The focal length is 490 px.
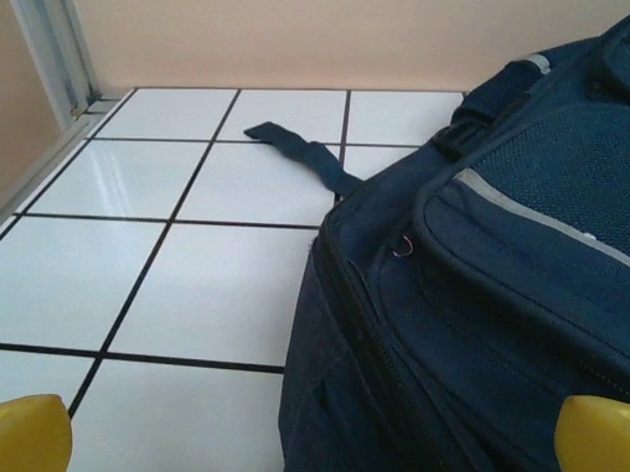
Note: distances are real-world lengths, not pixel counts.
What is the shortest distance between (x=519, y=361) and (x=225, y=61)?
406 millimetres

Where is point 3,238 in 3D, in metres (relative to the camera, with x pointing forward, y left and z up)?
(0.287, 0.187, -0.001)

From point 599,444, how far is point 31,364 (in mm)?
221

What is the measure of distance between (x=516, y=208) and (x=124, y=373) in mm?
178

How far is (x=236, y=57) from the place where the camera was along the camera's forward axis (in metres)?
0.466

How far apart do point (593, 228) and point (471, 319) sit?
0.199 ft

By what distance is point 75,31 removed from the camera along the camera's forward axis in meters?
0.458

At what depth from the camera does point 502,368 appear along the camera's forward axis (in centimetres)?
15.6

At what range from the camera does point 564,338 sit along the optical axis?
143 mm

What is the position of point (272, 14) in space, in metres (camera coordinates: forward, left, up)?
(0.440, 0.039, 0.199)

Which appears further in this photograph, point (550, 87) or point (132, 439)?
point (550, 87)

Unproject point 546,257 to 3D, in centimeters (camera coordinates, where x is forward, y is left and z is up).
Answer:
(17.1, -8.0, -0.7)

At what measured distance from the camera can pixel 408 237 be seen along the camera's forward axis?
19.9 cm

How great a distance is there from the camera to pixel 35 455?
0.269 ft

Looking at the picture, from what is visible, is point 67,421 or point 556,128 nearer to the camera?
point 67,421

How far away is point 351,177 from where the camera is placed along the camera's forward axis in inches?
12.87

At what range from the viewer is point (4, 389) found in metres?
0.205

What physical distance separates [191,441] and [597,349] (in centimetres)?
14.3

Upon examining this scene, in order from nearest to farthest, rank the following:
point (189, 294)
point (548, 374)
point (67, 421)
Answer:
point (67, 421), point (548, 374), point (189, 294)

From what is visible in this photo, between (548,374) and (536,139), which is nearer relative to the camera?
(548,374)

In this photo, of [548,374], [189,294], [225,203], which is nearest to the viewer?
[548,374]

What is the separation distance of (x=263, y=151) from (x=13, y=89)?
233mm

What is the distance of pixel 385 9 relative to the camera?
0.430 m
